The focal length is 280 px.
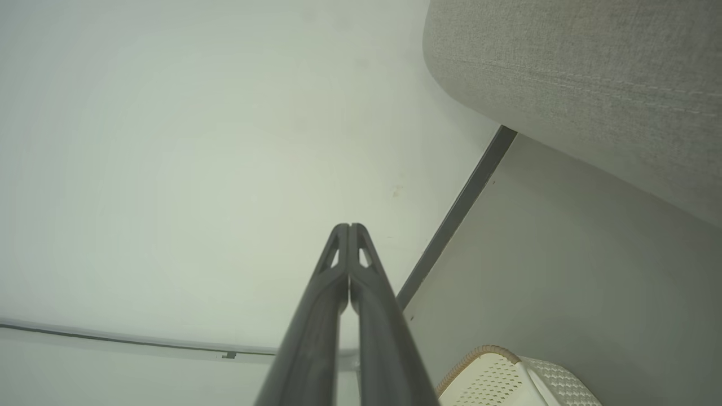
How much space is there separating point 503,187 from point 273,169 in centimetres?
51.5

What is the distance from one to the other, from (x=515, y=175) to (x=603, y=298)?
30.1 cm

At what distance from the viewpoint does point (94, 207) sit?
0.53 m

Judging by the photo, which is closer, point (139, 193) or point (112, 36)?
point (112, 36)

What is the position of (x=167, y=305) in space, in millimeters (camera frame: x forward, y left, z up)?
(724, 513, -221)

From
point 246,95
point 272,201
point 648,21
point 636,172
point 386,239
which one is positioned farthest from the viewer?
point 386,239

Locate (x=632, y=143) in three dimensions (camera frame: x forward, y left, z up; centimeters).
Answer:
(15.9, -16.8, 4.9)

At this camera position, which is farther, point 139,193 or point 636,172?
point 139,193

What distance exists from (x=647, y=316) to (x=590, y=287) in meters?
0.08

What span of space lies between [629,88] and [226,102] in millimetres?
532

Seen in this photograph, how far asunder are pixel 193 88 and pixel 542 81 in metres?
0.51

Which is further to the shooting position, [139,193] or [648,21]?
[139,193]

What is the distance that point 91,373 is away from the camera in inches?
26.37

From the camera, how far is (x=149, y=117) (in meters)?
0.47

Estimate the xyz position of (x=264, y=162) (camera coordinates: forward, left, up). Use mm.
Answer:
(556, 191, 125)

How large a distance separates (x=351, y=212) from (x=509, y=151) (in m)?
0.39

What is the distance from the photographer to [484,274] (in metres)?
0.63

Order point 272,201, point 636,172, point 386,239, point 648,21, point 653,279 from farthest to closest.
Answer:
1. point 386,239
2. point 272,201
3. point 653,279
4. point 636,172
5. point 648,21

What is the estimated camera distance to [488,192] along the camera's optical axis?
66.7 centimetres

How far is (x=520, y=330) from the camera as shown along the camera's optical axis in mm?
520

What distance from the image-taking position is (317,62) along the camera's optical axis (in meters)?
0.47

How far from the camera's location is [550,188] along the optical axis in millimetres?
518

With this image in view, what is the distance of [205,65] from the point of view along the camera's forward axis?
44.3 cm
